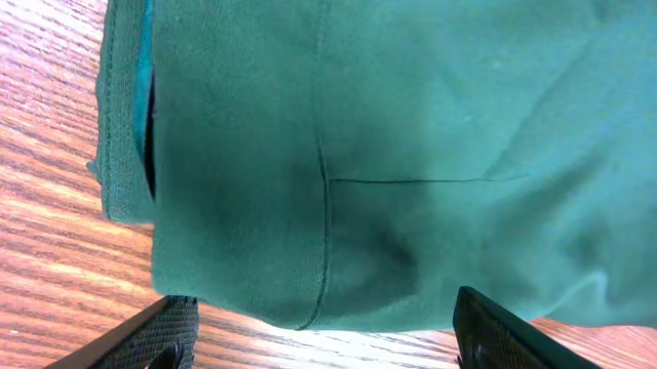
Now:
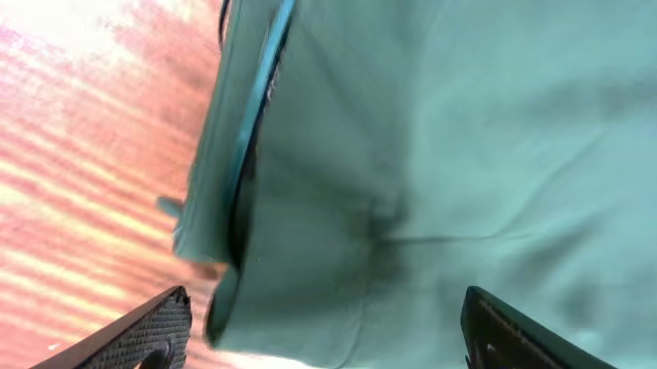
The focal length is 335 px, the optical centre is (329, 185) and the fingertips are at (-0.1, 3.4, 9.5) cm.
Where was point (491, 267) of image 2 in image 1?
[481, 212]
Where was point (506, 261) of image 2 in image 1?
[498, 206]
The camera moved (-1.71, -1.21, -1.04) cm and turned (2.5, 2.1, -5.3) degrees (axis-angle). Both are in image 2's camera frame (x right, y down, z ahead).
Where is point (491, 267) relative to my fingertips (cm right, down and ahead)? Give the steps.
Same point in image 1: (481, 212)
Lens distortion: small
Corrected for the turn = (481, 212) rotated by (-2.5, -2.1, 5.3) degrees = (463, 239)
Disparity in x = 463 - 491 = -28 px
Pixels from centre = 463 - 329 = 134 px
Depth = (focal length * move right - pixels from centre * move ahead) / disparity = (335 * (-1.71) - 134 * (-1.04)) / (-28) = (-572.85 - (-139.36)) / (-28) = -433.49 / (-28) = 15.5 cm
Right of the camera = (x - centre x) * depth / focal length = (491 - 329) * 15.5 / 335 = 7.5 cm
Down from the camera = (y - centre y) * depth / focal length = (267 - 185) * 15.5 / 335 = 3.8 cm
Offset = (right, down, depth) - fingertips = (7.5, 3.8, 15.5) - (-0.1, 3.4, 9.5) = (7.6, 0.4, 6.0) cm
Between the fingers? no
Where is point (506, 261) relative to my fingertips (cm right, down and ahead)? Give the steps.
Same point in image 1: (498, 206)
Lens distortion: small
Corrected for the turn = (498, 206) rotated by (-2.5, -2.1, 5.3) degrees = (480, 235)
Disparity in x = 480 - 506 = -26 px
Pixels from centre = 480 - 329 = 151 px
Depth = (focal length * move right - pixels from centre * move ahead) / disparity = (335 * (-1.71) - 151 * (-1.04)) / (-26) = (-572.85 - (-157.04)) / (-26) = -415.81 / (-26) = 16.0 cm
Right of the camera ≈ 8.6 cm
Down from the camera ≈ 3.7 cm
Offset = (right, down, depth) - fingertips = (8.6, 3.7, 16.0) - (-0.1, 3.4, 9.5) = (8.7, 0.3, 6.5) cm
Between the fingers? no
